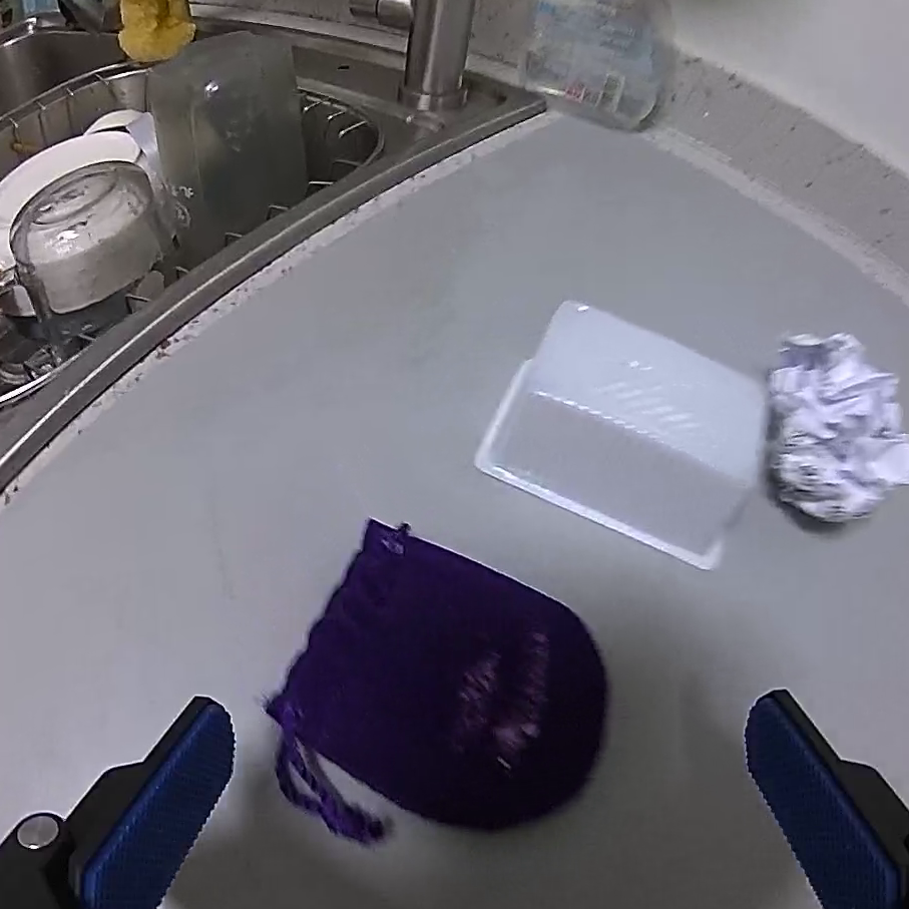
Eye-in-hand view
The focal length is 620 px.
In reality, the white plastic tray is 0.071 metres wide.
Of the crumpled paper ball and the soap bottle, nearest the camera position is the crumpled paper ball.
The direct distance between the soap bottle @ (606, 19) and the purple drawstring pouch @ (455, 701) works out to 0.357 metres.
